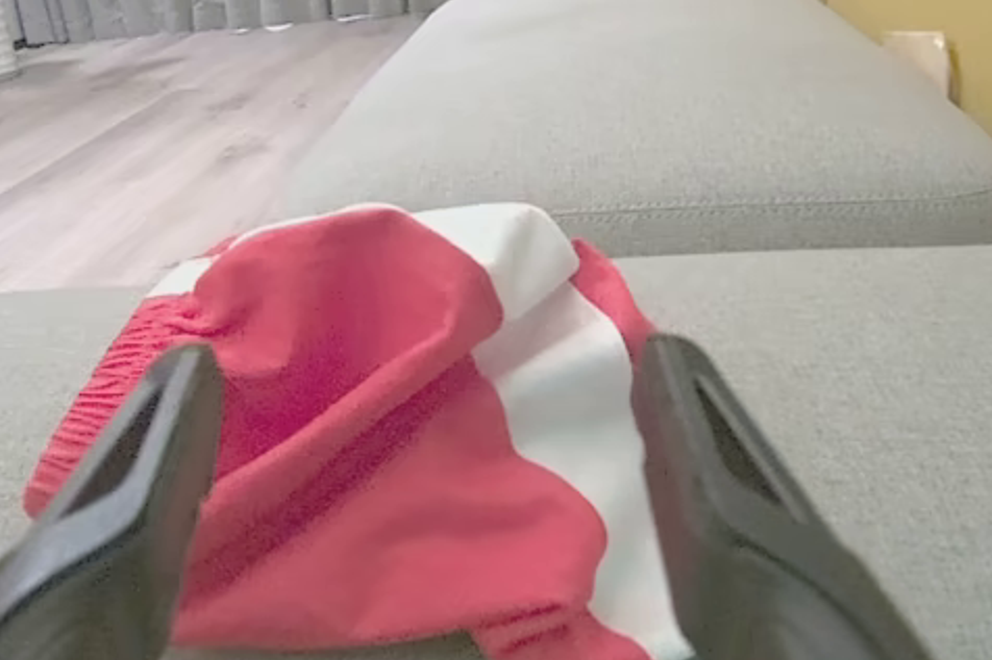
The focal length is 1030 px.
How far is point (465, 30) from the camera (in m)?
1.216
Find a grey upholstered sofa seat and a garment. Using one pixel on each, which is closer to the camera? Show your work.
Grey upholstered sofa seat: pixel (638, 90), depth ≈ 83.6 cm
Garment: pixel (426, 506), depth ≈ 24.6 cm
Comparison: 24.6 < 83.6
Answer: garment
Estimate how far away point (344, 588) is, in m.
0.242
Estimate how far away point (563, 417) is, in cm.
26.1
